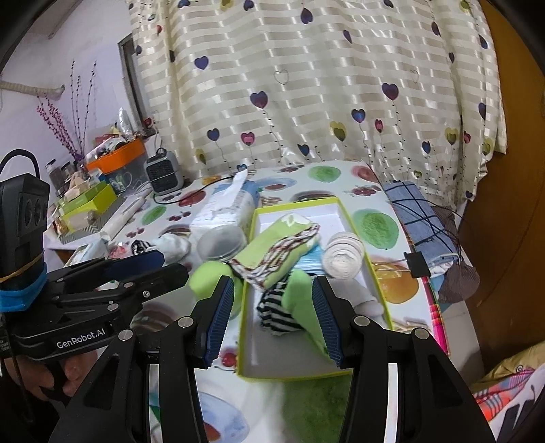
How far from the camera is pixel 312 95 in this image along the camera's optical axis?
57.1cm

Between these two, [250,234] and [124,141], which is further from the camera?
[124,141]

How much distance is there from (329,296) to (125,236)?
0.570 m

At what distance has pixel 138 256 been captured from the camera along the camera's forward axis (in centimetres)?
16.5

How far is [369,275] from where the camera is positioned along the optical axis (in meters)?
0.230

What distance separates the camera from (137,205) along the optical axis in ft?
1.939

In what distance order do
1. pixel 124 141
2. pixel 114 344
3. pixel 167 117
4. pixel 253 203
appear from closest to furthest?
pixel 114 344 < pixel 253 203 < pixel 167 117 < pixel 124 141

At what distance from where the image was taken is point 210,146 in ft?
2.275

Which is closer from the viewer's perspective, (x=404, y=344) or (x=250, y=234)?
(x=404, y=344)

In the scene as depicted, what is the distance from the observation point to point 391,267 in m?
0.256

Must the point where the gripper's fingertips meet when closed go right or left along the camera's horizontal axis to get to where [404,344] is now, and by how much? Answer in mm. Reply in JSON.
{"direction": "right", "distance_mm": 53}

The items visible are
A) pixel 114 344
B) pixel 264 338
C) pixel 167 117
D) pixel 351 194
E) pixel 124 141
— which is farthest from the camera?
pixel 124 141

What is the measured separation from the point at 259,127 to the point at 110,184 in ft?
2.230

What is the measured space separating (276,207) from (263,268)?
17.6 cm

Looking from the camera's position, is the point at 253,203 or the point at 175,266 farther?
the point at 253,203

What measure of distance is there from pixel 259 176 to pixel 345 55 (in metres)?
0.472

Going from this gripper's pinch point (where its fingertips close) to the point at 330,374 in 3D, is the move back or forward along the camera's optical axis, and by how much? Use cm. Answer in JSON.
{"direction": "forward", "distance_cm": 2.0}

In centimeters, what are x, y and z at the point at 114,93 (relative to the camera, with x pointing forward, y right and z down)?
(61.0, -72.6, -62.9)

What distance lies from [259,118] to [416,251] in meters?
0.636

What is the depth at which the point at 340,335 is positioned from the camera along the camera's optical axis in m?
0.070

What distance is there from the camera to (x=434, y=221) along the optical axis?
53.1 cm

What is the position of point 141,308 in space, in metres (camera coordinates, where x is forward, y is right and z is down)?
(0.115, -0.088, 0.054)

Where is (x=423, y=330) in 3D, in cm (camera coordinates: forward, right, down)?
(6.2, 6.3, 4.2)

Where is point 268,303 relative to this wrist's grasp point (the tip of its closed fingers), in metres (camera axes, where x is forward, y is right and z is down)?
(0.089, -0.004, 0.045)

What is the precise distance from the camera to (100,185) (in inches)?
24.83

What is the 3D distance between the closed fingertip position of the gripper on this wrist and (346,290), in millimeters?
96

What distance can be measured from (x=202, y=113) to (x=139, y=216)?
0.407m
